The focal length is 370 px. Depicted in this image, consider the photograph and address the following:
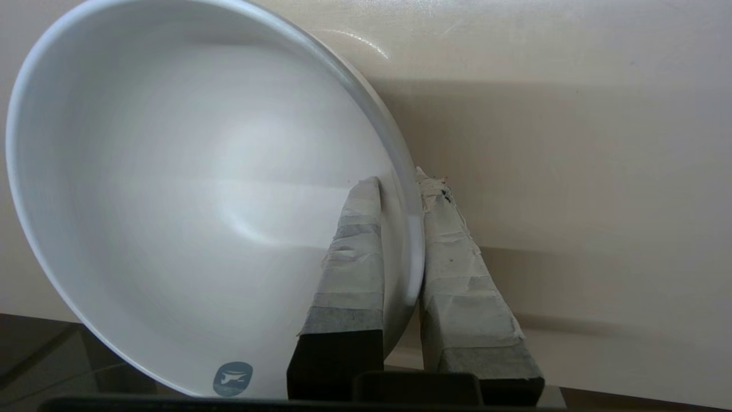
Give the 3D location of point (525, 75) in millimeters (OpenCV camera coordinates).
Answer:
(61, -52, 144)

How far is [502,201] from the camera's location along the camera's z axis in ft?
0.556

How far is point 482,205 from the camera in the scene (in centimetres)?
17.0

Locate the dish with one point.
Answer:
[189, 194]

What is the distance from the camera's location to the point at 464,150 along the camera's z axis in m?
0.161

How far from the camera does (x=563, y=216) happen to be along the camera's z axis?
16.7 centimetres

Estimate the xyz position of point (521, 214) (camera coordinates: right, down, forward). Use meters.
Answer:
(0.070, 0.003, 0.170)

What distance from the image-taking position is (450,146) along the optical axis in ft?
0.527

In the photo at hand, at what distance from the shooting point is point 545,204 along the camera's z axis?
6.64 inches

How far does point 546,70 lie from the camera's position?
0.142 metres

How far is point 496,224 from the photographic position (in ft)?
0.559
